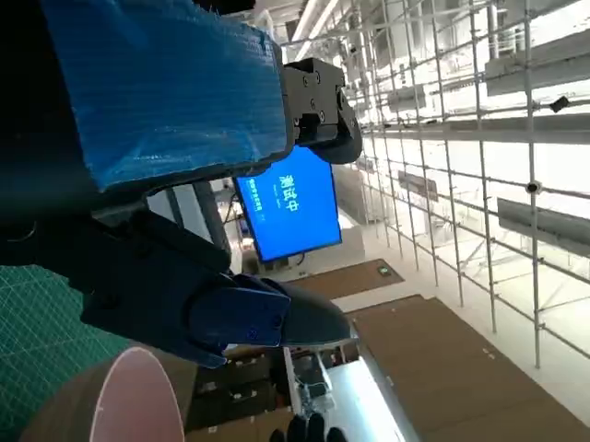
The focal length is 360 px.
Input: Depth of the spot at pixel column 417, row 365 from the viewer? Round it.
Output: Roughly 284 centimetres.
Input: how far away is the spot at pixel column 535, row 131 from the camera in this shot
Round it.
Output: Roughly 253 centimetres.
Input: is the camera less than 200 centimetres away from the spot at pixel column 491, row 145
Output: No.
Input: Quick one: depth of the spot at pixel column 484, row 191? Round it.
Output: Roughly 328 centimetres.
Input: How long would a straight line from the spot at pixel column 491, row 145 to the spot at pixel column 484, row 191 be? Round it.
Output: Roughly 41 centimetres.
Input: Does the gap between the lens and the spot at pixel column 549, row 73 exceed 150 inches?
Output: No.
